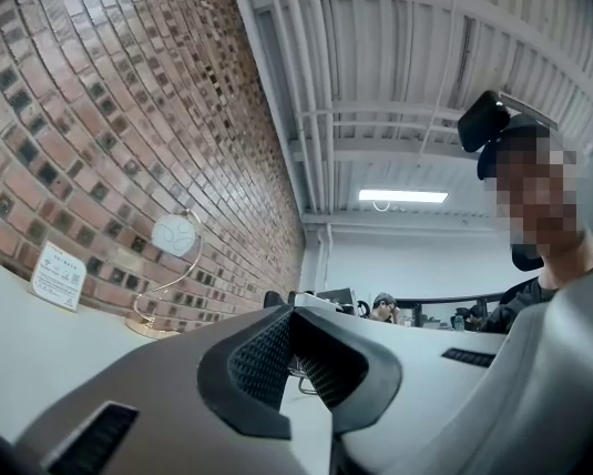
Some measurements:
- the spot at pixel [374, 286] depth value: 2.699 metres
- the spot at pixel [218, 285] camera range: 0.862 metres
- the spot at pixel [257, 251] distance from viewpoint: 1.299 metres
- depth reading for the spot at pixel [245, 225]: 1.080 metres
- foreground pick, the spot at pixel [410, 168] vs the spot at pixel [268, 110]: The spot at pixel [268, 110]
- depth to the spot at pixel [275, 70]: 1.159 metres
